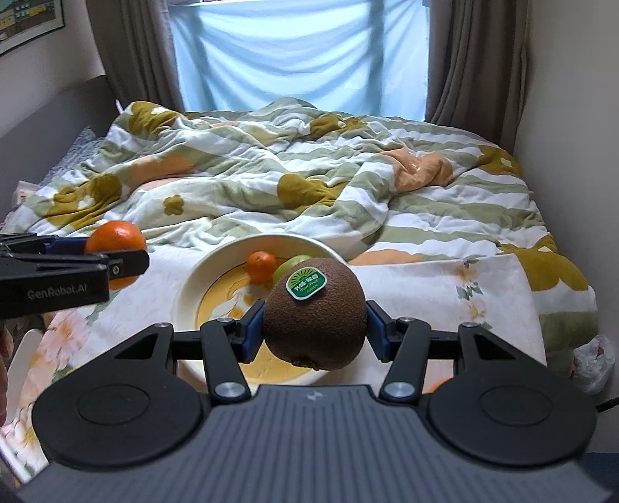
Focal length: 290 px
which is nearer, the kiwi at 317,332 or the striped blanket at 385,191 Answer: The kiwi.
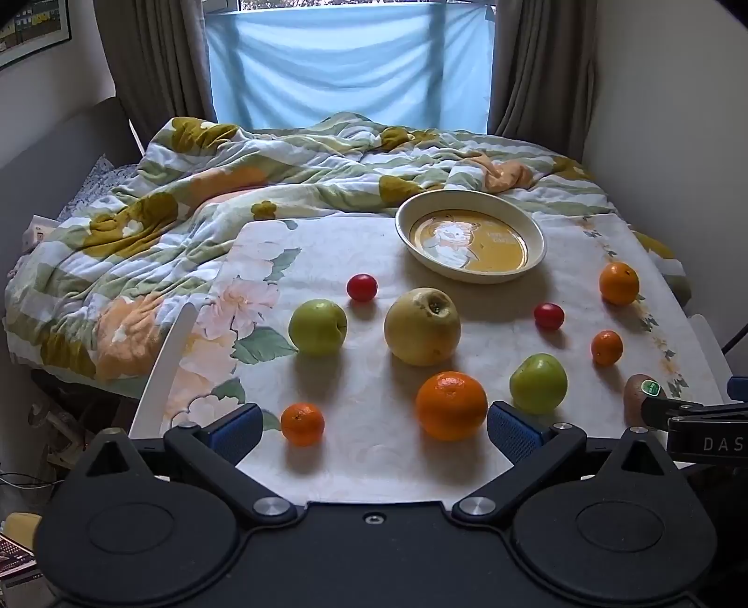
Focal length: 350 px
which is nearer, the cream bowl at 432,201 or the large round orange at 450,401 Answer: The large round orange.
